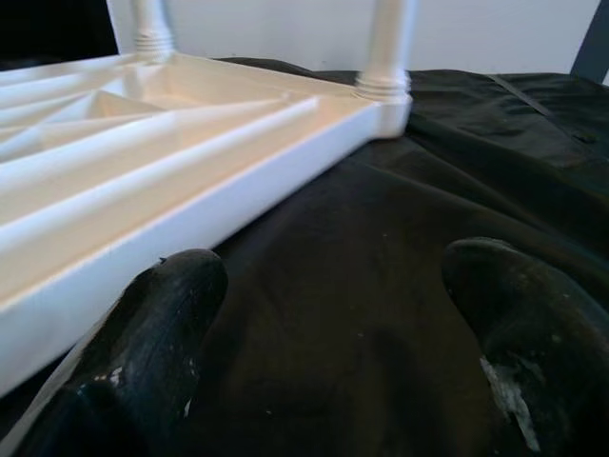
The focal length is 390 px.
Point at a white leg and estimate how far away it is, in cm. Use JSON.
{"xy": [153, 33], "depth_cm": 38.3}
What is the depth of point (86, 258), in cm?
12.6
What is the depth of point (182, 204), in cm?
15.5
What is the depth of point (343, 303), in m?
0.160
